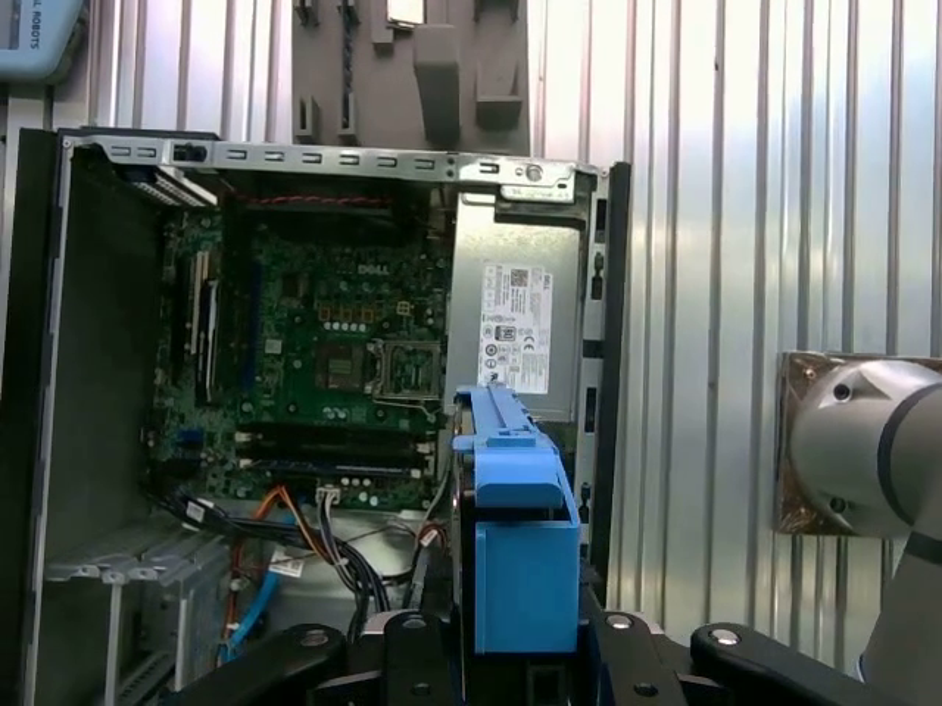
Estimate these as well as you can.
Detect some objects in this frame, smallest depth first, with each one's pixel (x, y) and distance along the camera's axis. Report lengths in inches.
- gray plastic panel: [457, 80]; 15.6 in
- green motherboard: [302, 356]; 19.4 in

